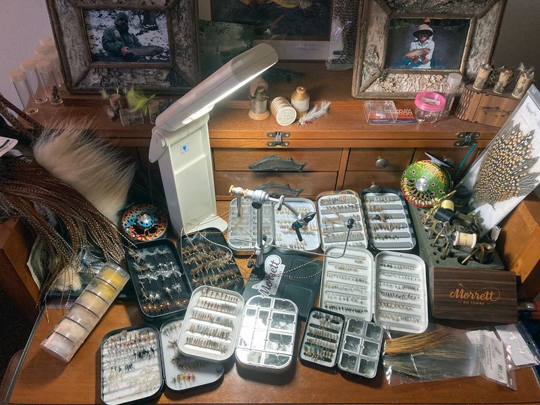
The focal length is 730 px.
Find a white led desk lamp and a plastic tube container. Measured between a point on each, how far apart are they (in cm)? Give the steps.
White led desk lamp: at (194, 142), depth ≈ 123.1 cm
Plastic tube container: at (86, 312), depth ≈ 120.0 cm
Gap across the image ≈ 33.4 cm
Depth gap = 123.1 - 120.0 = 3.1 cm
Distance = sqrt(gap across the image^2 + depth gap^2) = sqrt(33.4^2 + 3.1^2) = 33.5 cm
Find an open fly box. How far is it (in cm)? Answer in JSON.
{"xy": [239, 329], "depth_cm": 118.5}
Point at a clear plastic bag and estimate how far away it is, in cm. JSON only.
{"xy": [430, 356], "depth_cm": 118.9}
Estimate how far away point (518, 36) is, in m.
1.385
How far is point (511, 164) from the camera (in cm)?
123.5
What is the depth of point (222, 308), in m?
1.205
